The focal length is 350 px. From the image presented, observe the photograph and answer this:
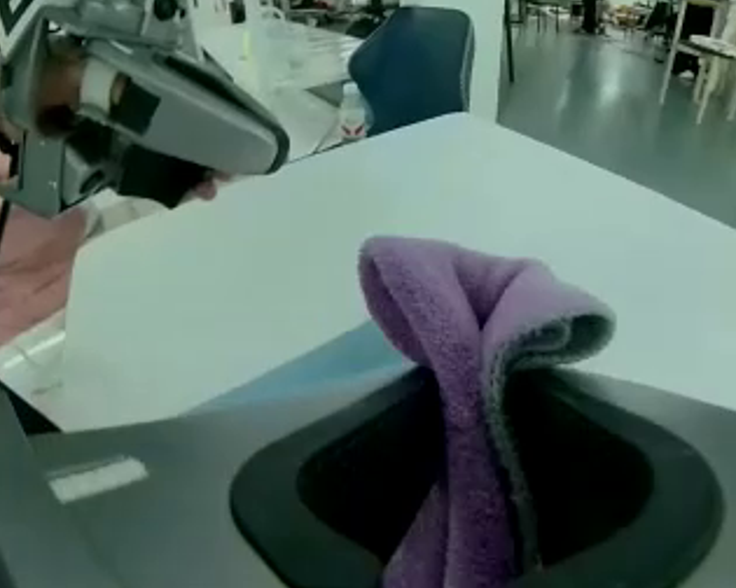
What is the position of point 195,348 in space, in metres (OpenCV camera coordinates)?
(-0.138, 0.047, 0.296)

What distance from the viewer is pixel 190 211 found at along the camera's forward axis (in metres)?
0.43

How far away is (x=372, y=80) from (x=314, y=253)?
2.457ft

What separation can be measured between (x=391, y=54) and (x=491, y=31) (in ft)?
1.16

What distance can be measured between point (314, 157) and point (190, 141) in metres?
0.36

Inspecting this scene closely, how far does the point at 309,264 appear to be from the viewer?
0.34 m

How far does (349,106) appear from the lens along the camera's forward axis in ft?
2.60

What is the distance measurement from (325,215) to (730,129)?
2207mm

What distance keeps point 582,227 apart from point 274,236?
324 millimetres

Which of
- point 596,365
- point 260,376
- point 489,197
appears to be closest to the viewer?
point 596,365

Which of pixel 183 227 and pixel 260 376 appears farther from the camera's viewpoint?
pixel 183 227

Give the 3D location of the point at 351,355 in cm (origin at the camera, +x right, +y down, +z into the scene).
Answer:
(-1.2, 4.4, 26.4)

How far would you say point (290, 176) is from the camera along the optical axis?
46.2cm

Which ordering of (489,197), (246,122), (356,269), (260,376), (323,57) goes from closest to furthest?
(246,122) < (260,376) < (356,269) < (489,197) < (323,57)

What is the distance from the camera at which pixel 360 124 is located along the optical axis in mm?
820

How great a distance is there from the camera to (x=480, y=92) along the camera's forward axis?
98.5cm

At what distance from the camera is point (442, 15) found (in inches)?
27.44

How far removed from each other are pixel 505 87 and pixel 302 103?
141.9cm

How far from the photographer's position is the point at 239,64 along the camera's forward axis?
1.29m

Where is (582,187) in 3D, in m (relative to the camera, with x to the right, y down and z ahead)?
(0.256, -0.119, 0.356)

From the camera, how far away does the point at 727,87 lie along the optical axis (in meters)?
1.36

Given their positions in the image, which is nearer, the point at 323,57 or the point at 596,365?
the point at 596,365
